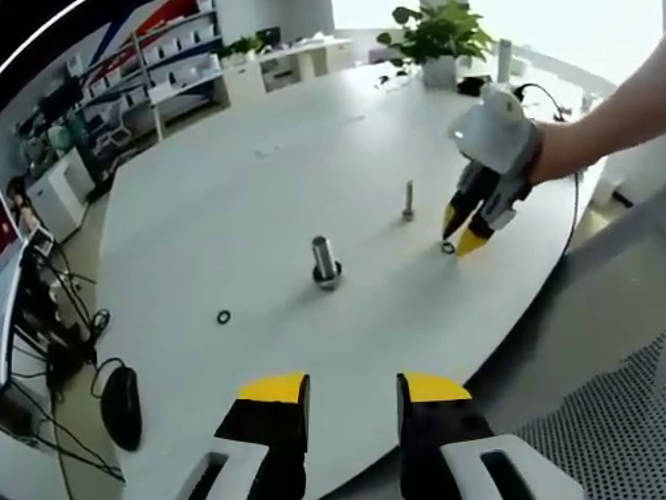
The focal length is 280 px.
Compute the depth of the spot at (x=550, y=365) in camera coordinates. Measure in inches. Roughly 8.3 inches.
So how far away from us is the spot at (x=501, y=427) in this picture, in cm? Around 18.9 centimeters.
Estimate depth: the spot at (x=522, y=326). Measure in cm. About 25.1 centimeters.
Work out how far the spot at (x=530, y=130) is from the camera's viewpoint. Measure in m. That's 0.196 meters.
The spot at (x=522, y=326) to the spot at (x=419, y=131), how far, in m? Best guess: 0.486 meters.
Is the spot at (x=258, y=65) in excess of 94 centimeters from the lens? Yes.
